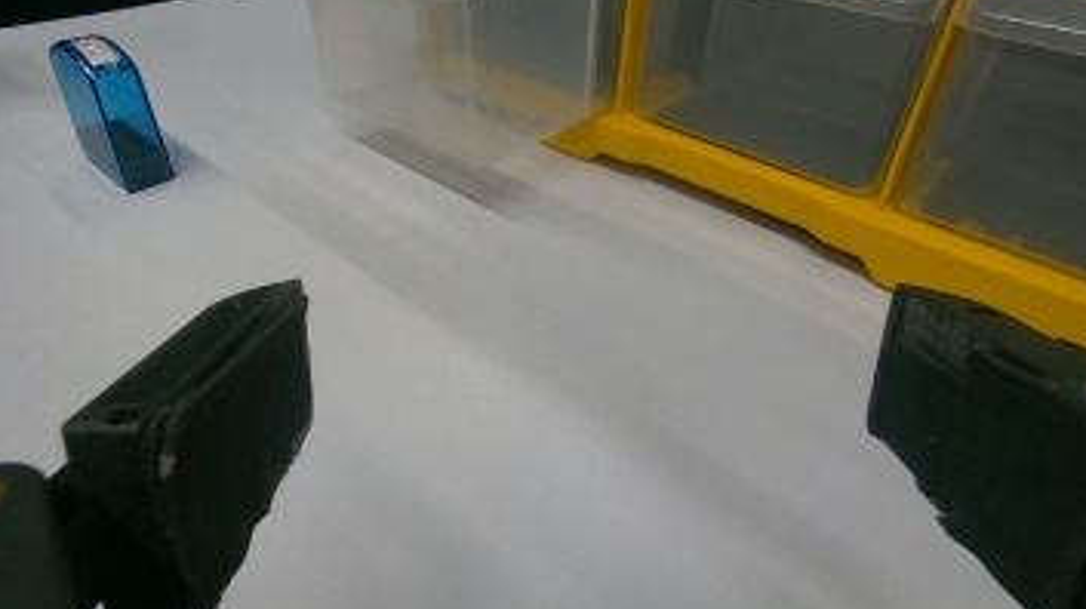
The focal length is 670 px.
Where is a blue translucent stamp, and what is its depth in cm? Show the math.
Position in the image: (99, 78)
Edges: (85, 39), (138, 189)
Apparent size = √((138 − 85)² + (189 − 39)²) = 159 px
Actual size ≈ 6.4 cm
Distance from the camera = focal length × actual size ÷ apparent size = 670 × 6.4 ÷ 159 = 27.0 cm
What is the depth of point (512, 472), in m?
0.180
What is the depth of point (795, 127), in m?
0.261
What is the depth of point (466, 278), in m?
0.251
